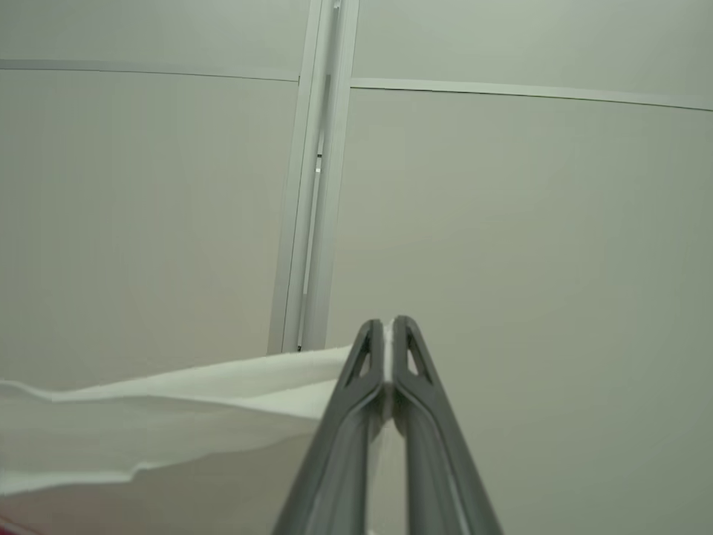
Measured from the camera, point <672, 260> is 0.426m away.
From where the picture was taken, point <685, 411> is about 0.413m away.
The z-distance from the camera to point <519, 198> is 0.461m.
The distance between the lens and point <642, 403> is 0.421m.
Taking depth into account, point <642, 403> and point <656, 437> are 0.045m apart.
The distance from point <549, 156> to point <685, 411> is 0.358m.
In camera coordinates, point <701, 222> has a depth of 0.425m.
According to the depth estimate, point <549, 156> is 0.459m from the camera.
